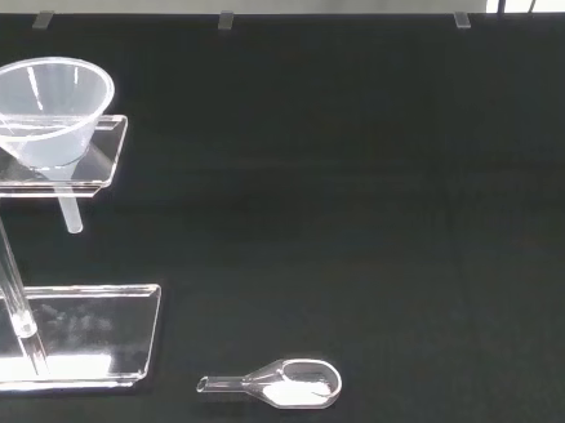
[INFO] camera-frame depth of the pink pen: Not visible.
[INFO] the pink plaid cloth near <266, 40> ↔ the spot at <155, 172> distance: Can't see any pink plaid cloth.
